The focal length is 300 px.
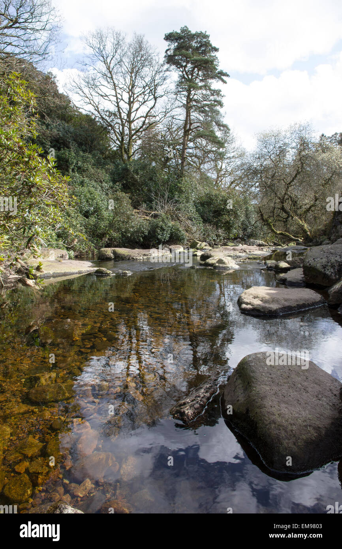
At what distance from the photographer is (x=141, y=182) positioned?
21.4 m

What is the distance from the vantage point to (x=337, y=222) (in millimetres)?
14750

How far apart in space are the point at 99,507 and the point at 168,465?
632 mm

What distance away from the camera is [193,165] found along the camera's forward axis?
76.4ft

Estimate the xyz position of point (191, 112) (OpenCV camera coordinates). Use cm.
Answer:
(153, -1218, 2233)

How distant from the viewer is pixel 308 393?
294cm

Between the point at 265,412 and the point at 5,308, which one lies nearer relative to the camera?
the point at 265,412

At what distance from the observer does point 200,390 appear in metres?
3.39

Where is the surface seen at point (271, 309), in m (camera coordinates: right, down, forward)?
(2.20, 0.78, 6.50)

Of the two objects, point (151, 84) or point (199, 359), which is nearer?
point (199, 359)

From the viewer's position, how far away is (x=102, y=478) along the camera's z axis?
2365 millimetres

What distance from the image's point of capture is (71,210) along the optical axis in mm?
14891

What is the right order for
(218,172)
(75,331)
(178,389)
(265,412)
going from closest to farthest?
(265,412) → (178,389) → (75,331) → (218,172)

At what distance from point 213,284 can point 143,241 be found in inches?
390

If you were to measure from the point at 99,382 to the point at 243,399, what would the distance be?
5.85 ft

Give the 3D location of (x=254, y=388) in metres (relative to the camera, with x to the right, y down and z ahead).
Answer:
(0.83, 1.14, 2.96)

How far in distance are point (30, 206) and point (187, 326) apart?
11.2 feet

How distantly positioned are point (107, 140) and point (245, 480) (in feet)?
85.5

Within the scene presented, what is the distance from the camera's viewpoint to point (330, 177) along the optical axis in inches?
719

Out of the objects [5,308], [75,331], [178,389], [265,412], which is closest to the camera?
[265,412]

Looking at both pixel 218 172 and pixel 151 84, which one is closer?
pixel 151 84

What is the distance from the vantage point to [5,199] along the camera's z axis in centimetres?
435
